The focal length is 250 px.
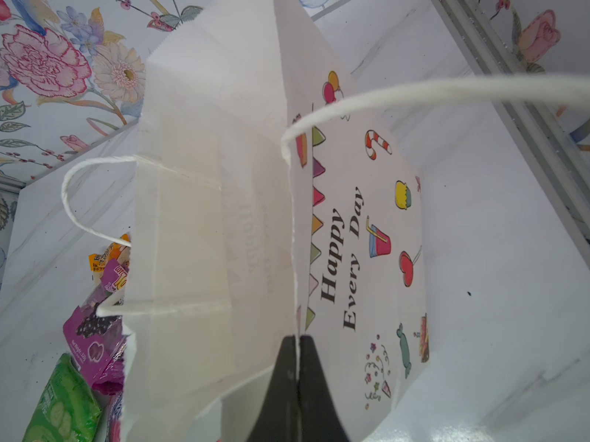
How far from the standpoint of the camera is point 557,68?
304mm

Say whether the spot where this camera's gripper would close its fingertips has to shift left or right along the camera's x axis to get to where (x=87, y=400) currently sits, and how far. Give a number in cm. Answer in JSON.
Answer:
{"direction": "left", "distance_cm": 34.0}

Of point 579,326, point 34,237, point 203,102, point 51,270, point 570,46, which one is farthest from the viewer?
point 34,237

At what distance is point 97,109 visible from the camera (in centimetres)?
58.7

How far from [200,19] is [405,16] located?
40.6 centimetres

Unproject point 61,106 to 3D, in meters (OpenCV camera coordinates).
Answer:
(-0.543, -0.250, 0.560)

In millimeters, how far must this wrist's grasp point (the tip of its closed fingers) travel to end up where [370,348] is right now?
84

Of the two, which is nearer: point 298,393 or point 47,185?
point 298,393

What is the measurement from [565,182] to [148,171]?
43.4 cm

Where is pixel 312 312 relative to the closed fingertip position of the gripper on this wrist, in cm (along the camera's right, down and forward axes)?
(0.9, -0.8, 1.6)

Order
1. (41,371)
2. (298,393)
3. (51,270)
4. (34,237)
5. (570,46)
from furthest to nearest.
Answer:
(34,237)
(51,270)
(41,371)
(570,46)
(298,393)

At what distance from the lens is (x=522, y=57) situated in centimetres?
35.0

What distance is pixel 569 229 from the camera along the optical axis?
267mm

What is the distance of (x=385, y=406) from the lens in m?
0.17

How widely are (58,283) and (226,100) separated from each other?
2.116ft

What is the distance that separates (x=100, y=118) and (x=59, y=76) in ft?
0.38

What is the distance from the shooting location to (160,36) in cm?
48.0

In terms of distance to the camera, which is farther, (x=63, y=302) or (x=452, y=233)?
(x=63, y=302)

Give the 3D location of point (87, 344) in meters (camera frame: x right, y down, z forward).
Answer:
(-0.324, 0.181, 0.395)

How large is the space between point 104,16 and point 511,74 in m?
0.69

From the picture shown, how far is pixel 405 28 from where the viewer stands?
1.265 feet

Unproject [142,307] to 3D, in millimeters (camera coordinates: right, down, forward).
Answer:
(-93, 49, 154)

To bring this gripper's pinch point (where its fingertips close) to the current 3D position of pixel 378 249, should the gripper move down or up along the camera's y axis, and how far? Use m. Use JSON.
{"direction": "up", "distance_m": 0.028}

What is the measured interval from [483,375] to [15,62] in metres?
0.89

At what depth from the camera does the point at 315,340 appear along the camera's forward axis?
0.372 ft

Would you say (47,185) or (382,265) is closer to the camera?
(382,265)

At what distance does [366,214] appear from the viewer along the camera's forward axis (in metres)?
0.17
